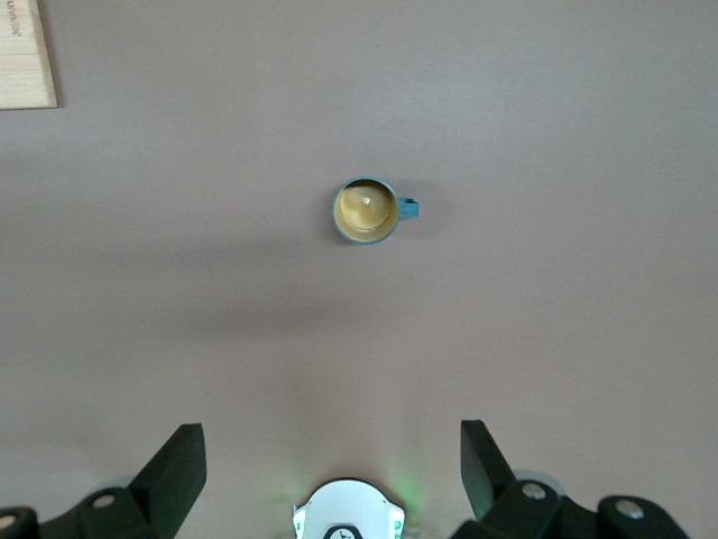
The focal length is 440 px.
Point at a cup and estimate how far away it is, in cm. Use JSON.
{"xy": [367, 210], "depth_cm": 60.9}
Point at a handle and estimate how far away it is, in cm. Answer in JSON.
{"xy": [407, 204], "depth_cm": 58.2}
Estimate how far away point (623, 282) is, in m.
0.625
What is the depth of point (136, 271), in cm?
64.2
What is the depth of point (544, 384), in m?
0.667
